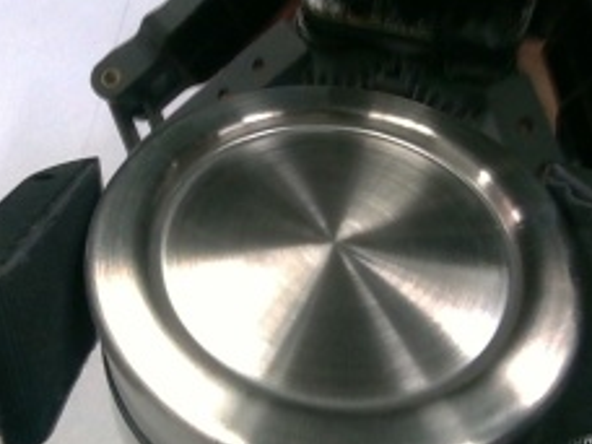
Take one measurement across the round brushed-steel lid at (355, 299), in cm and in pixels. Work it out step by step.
Physical span ≈ 6.9 cm
Edge pixels: (107, 359), (564, 249)
Span in the image = √((564 − 107)² + (359 − 249)²) = 470 px
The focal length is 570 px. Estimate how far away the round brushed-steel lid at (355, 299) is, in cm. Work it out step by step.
Depth = focal length × physical span ÷ span in the image = 570 × 6.9 ÷ 470 = 8.4 cm
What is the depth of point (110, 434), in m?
0.211
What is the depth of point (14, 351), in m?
0.075
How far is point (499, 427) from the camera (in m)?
0.071
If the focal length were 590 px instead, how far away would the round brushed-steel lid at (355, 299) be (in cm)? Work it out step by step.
Depth = focal length × physical span ÷ span in the image = 590 × 6.9 ÷ 470 = 8.7 cm
